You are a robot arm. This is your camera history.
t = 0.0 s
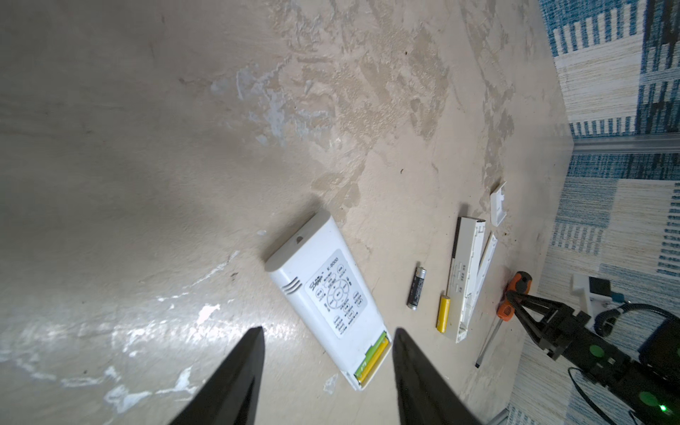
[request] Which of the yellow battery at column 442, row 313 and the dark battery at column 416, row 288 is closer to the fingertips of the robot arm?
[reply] The dark battery.
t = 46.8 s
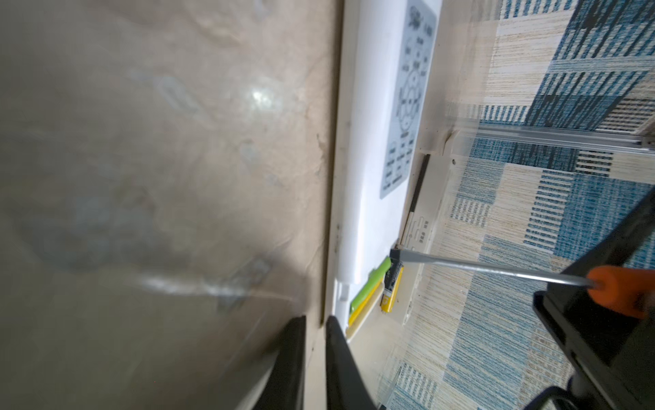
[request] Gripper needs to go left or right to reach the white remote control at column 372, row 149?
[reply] Right.
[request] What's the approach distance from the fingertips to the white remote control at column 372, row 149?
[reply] 0.012 meters.
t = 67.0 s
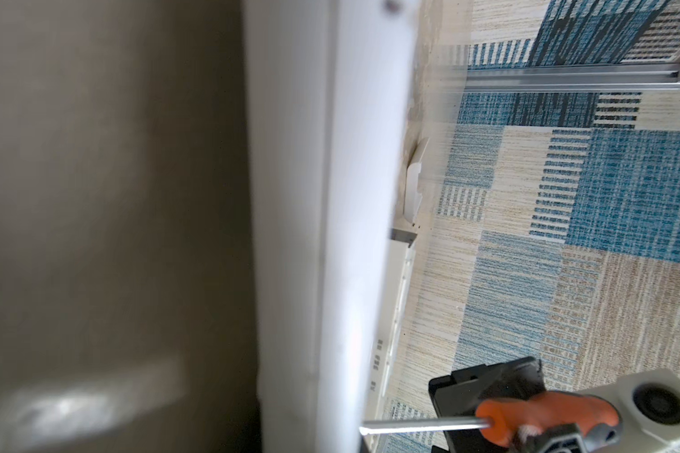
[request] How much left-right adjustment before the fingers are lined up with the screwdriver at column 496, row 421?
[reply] Right: 0.103 meters.
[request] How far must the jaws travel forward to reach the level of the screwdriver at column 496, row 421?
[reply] 0.041 meters.
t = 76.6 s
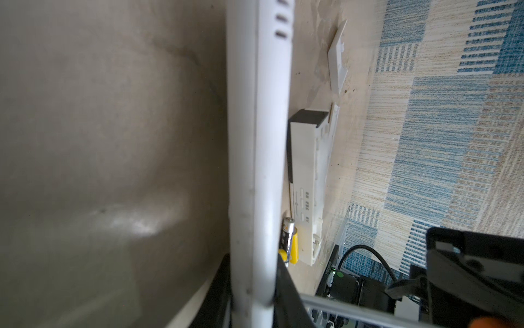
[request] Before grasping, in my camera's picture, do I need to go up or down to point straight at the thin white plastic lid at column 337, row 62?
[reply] Up.
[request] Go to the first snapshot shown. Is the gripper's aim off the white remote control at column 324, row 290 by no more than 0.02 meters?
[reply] Nope.
